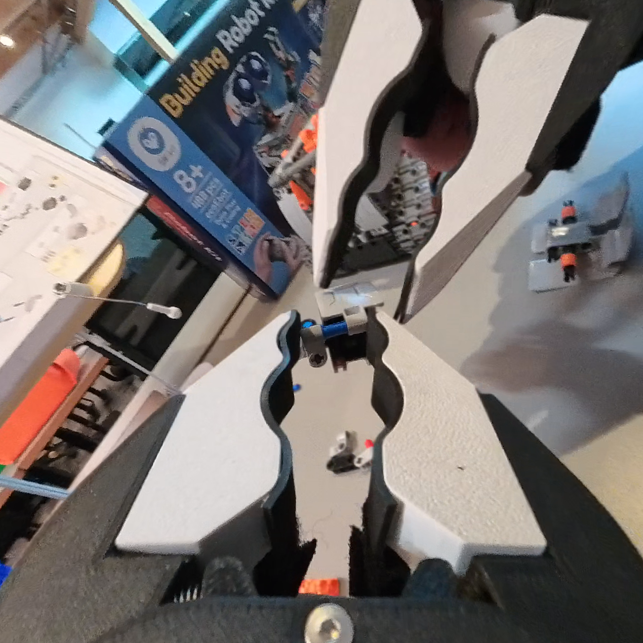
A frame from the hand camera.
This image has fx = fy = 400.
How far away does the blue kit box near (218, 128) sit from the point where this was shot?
16.9 in.
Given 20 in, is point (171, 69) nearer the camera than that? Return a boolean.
True
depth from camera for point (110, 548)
2.4 in.
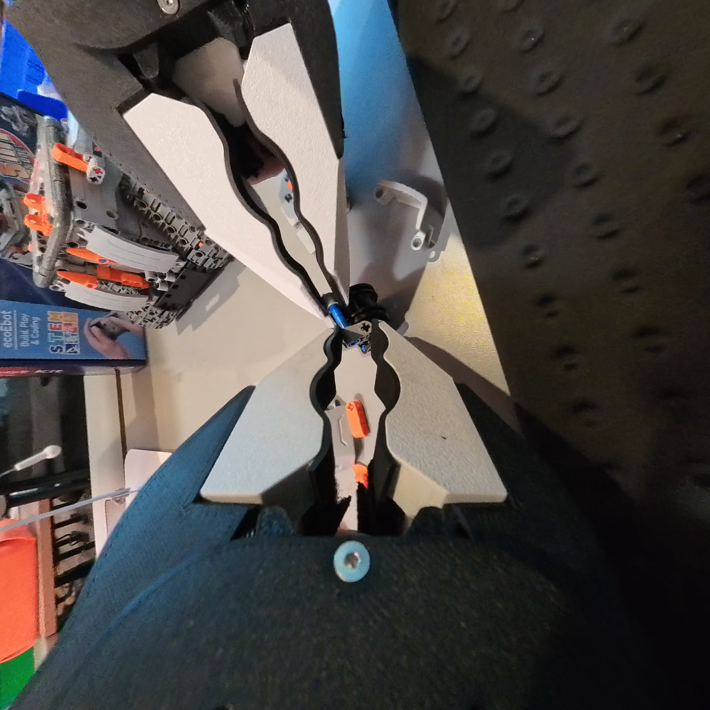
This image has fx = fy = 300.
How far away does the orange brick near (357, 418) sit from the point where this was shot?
7.3 in.
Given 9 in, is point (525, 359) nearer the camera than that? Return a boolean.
True
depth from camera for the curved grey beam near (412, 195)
5.8 in.
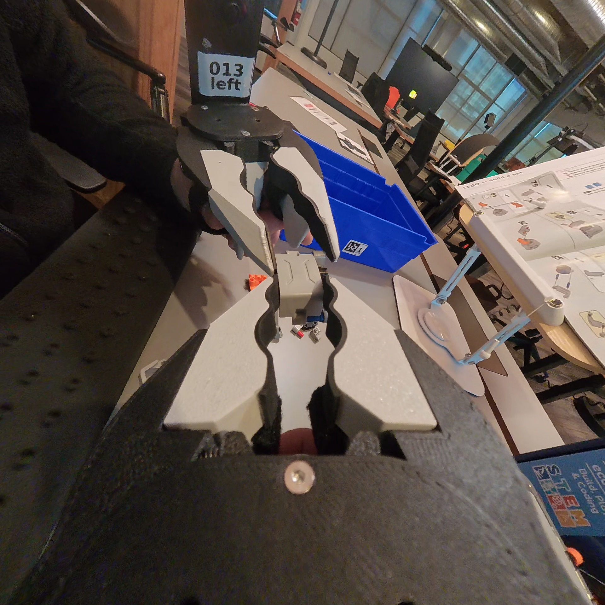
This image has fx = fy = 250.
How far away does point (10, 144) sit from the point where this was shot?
7.9 in.
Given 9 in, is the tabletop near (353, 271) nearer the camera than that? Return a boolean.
False
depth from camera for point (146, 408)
2.6 in.
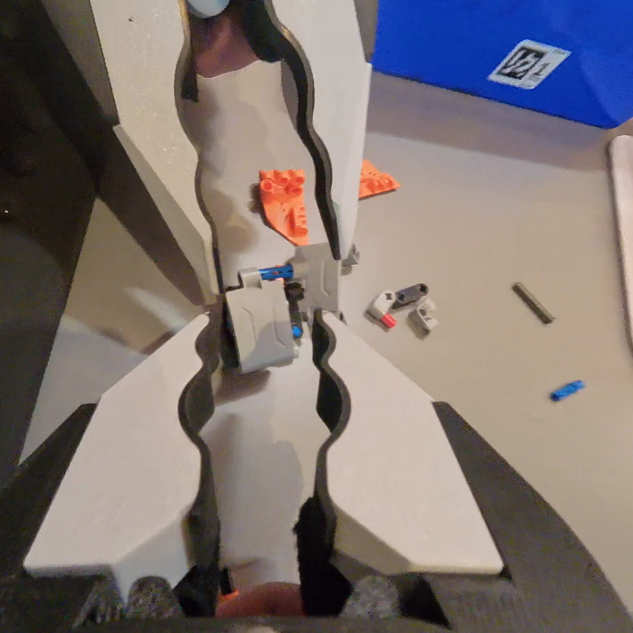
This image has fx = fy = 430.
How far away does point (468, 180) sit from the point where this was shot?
12.2 in.
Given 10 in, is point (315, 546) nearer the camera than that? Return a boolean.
True
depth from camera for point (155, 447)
3.0 in.
